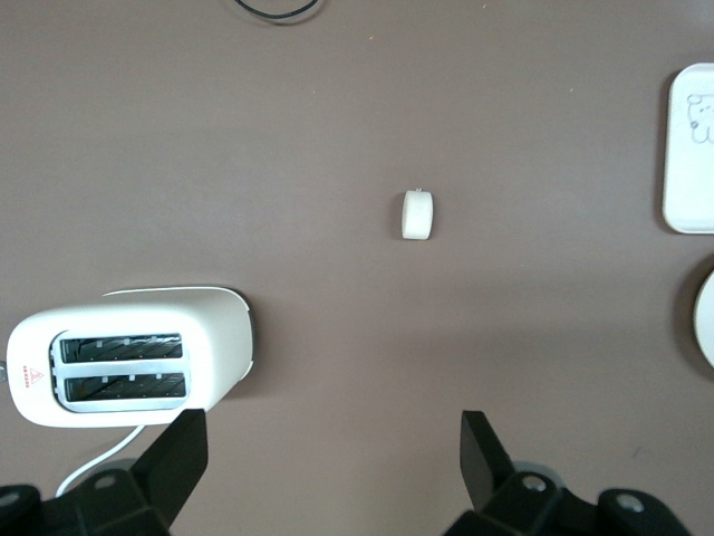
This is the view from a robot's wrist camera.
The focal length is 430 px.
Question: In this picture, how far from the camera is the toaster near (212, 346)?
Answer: About 0.440 m.

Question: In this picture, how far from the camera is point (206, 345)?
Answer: About 0.435 m.

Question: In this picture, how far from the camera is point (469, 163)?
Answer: About 0.578 m.

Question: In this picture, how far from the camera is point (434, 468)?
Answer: About 0.601 m.

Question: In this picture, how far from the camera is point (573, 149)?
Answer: About 0.577 m.

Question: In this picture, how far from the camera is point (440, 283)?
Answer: About 0.588 m.

